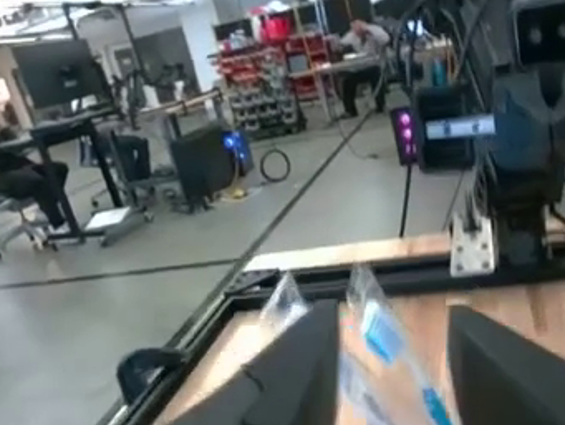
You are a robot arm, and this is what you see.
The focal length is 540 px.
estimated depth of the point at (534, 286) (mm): 592
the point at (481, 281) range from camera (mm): 614
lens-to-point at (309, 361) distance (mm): 77
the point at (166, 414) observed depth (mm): 574
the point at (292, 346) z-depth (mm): 83
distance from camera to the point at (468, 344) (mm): 87
